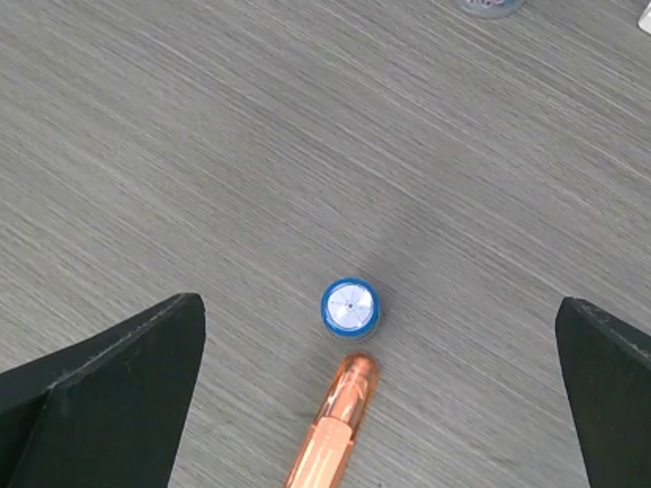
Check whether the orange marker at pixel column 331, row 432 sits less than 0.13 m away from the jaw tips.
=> no
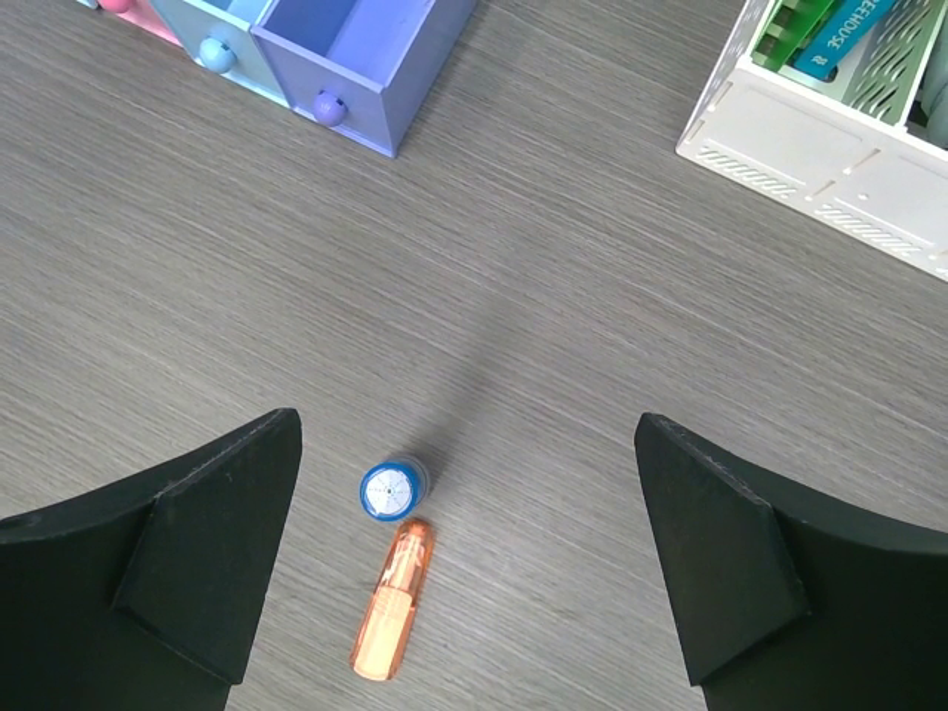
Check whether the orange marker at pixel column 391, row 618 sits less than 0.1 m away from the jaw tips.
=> no
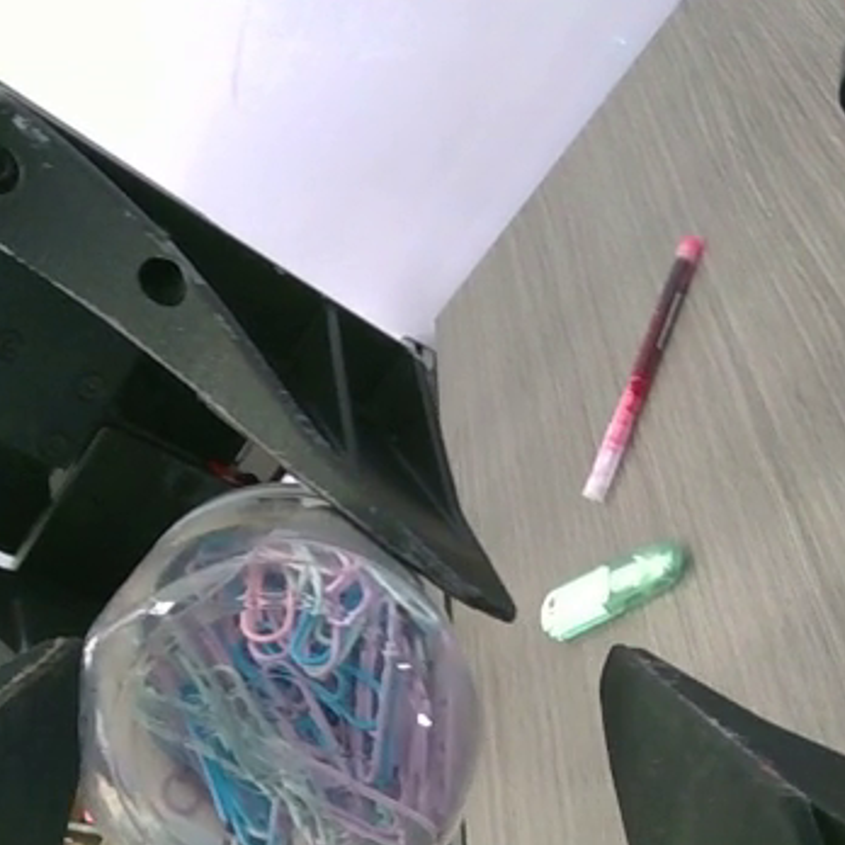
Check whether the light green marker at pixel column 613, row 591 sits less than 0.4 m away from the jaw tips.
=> yes
